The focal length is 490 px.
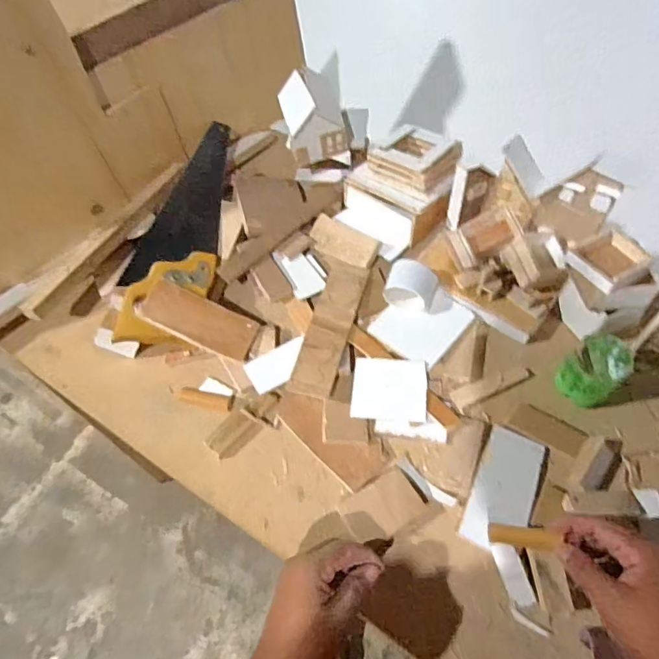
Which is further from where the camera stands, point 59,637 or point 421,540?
point 59,637

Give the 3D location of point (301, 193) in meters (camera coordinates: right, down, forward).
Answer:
(-0.043, -0.210, 0.751)

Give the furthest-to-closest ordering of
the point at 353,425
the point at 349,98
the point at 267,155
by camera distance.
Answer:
the point at 349,98 → the point at 267,155 → the point at 353,425

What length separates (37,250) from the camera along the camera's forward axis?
68.2 cm

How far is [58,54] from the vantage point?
0.579 metres

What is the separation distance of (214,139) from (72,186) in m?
0.222

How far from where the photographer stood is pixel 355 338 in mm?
590

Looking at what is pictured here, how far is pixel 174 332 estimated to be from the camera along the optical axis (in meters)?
0.564

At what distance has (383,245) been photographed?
683 millimetres

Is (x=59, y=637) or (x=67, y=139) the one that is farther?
(x=59, y=637)

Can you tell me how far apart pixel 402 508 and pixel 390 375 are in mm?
151

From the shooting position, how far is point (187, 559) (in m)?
1.269

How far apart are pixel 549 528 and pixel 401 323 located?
283 millimetres

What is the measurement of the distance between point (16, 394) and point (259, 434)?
1.379 metres

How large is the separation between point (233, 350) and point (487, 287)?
0.324 m

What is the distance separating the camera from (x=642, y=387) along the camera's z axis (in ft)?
1.821

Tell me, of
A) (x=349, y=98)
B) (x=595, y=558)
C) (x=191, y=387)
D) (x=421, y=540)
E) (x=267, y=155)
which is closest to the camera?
(x=595, y=558)

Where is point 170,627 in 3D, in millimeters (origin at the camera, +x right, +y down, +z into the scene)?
(-385, 724, 1181)

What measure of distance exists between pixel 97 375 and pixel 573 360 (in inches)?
21.94

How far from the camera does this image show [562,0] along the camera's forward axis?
3.025 ft

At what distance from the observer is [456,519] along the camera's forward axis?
489 mm

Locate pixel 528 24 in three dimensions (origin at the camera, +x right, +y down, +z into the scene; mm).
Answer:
(394, -604, 965)

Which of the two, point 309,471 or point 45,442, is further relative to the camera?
point 45,442
